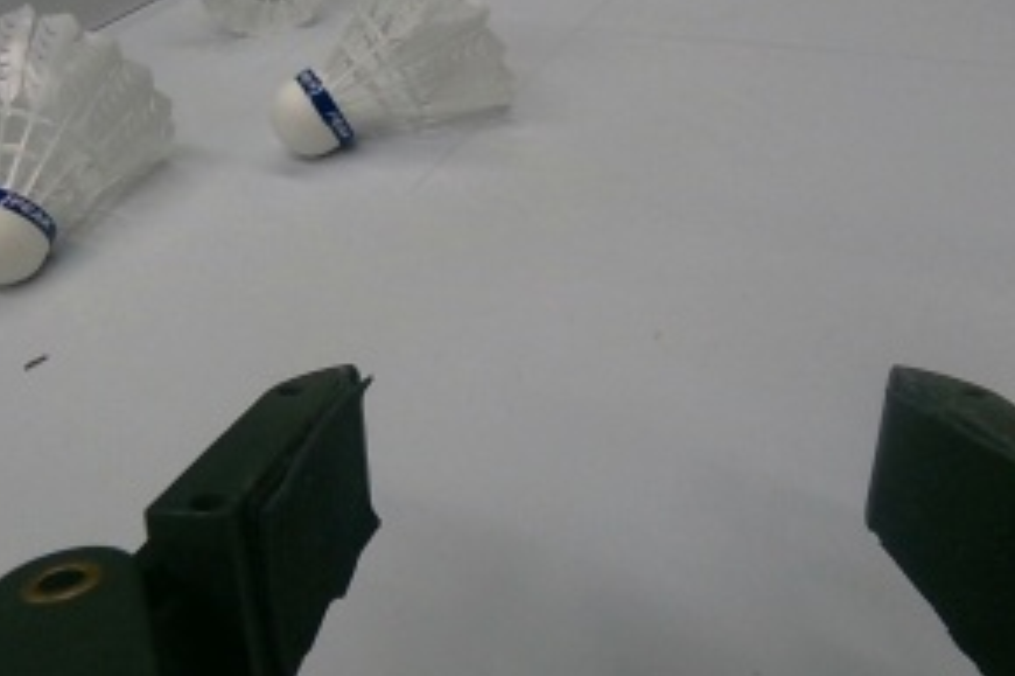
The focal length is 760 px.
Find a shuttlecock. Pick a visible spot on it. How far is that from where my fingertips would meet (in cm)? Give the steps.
Where the fingertips would meet: pixel (618, 439), depth: about 11.2 cm
Shuttlecock: pixel (68, 106), depth: about 22.9 cm
Forward = object depth - fingertip depth = 22.9 - 11.2 = 11.7 cm
Right of the fingertips: about -15.8 cm
Down from the fingertips: about -9.4 cm
Straight-line distance = sqrt(forward^2 + right^2 + down^2) = sqrt(11.7^2 + (-15.8)^2 + (-9.4)^2) = 21.8 cm
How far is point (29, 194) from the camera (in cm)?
22.2
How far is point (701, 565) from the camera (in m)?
0.143
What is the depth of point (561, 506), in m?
0.155
